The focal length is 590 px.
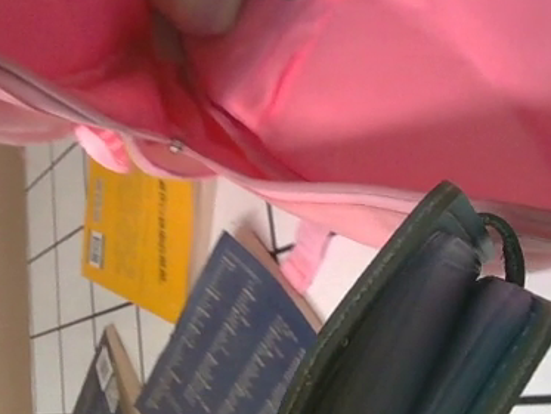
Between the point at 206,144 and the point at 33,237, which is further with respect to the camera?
the point at 33,237

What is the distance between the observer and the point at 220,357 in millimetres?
399

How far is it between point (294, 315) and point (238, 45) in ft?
0.534

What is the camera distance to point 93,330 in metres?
0.598

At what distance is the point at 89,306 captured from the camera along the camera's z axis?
60.8 centimetres

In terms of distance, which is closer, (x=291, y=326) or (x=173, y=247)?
(x=291, y=326)

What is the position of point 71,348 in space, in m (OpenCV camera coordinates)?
(-0.229, 0.158, 0.640)

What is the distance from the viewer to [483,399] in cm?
9.9

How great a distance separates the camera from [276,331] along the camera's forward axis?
0.362 metres

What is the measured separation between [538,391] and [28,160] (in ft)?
2.381

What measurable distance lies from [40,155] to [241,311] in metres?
0.487

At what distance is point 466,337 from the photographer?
0.329ft

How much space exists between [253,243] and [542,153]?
0.212 metres

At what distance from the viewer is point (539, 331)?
10.0 centimetres

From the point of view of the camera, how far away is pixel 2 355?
29.71 inches

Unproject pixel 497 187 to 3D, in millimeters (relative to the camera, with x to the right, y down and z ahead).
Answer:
(86, -8, 229)

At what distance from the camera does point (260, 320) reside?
373 millimetres

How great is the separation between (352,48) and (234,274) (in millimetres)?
170

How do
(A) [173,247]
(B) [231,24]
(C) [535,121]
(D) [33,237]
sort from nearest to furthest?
(C) [535,121]
(B) [231,24]
(A) [173,247]
(D) [33,237]

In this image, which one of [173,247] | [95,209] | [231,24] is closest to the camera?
[231,24]

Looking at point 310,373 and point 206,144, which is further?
point 206,144

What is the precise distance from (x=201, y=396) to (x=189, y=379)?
0.016 meters

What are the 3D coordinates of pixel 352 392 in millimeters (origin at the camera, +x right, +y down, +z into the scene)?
(13, 31, 97)
